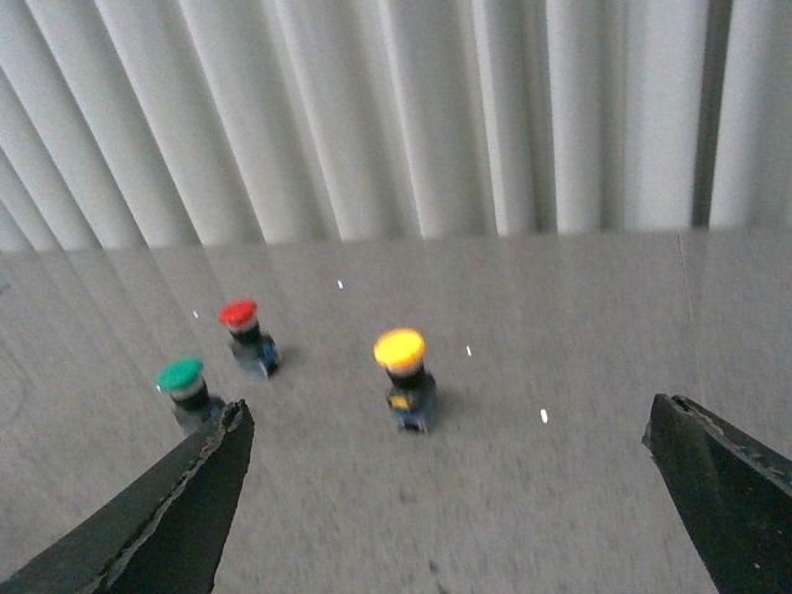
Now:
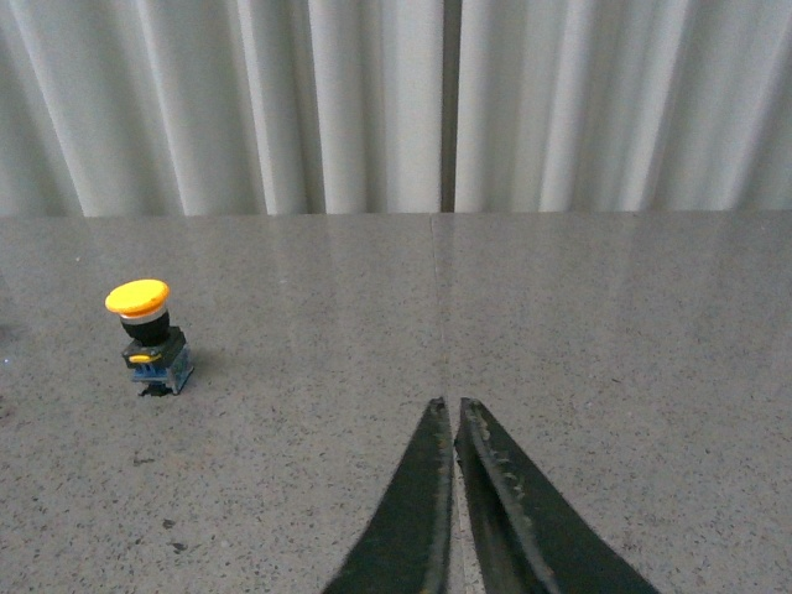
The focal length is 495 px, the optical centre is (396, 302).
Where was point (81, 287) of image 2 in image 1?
[344, 314]
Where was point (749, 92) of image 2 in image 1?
out of view
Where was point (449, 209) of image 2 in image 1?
[702, 224]
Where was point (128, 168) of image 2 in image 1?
[374, 195]
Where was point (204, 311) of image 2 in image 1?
[448, 345]
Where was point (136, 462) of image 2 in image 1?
[403, 499]
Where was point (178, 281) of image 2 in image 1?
[422, 311]
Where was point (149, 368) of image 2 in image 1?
[406, 411]
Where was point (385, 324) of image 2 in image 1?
[632, 375]
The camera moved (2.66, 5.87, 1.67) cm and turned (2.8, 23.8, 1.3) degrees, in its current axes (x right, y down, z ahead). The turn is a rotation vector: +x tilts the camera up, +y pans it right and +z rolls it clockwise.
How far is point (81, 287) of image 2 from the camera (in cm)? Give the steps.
Match in image 1: (344, 314)
Lens distortion: small
Corrected for the turn = (344, 314) rotated by (-2.8, -23.8, -1.3) degrees = (113, 346)
Parallax in y = 346 − 287 = 59 px
Pixels from centre = 346 − 302 = 44 px
Depth = (focal length × move down − pixels from centre × move ahead) / parallax = (495 × 5.87 − 44 × 1.67) / 59 = (2905.65 − 73.48) / 59 = 2832.17 / 59 = 48.0 cm
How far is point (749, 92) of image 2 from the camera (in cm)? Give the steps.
Match in image 1: out of view, so can't triangulate
Depth by eye ≈ 59.6 cm
